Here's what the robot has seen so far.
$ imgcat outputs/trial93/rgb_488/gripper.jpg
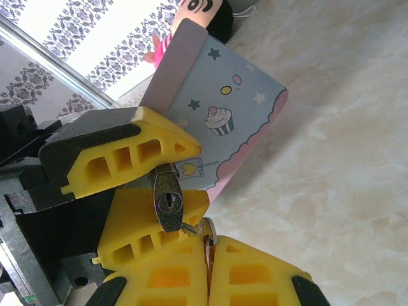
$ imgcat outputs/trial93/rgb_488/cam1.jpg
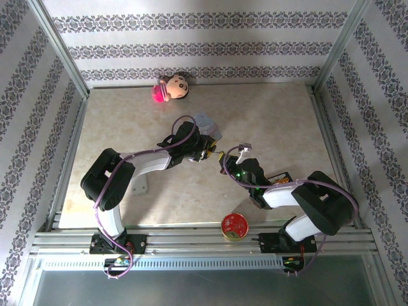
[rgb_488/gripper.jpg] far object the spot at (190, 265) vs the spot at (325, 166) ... spot at (325, 166)
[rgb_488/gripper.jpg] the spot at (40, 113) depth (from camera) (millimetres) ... 694
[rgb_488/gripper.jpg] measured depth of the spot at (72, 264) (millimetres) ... 124
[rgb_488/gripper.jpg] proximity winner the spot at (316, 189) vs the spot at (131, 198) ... spot at (131, 198)
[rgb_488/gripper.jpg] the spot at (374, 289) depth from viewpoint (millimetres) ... 133
